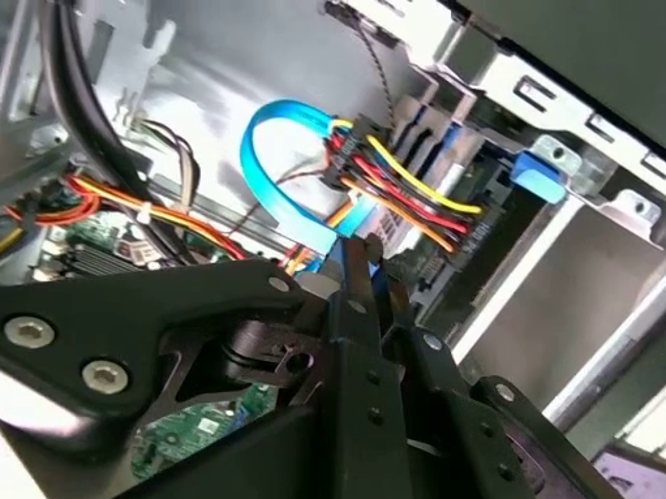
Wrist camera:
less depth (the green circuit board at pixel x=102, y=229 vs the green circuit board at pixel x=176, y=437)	the green circuit board at pixel x=102, y=229
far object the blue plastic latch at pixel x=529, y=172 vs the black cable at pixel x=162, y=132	the black cable
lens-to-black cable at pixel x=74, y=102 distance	178 mm
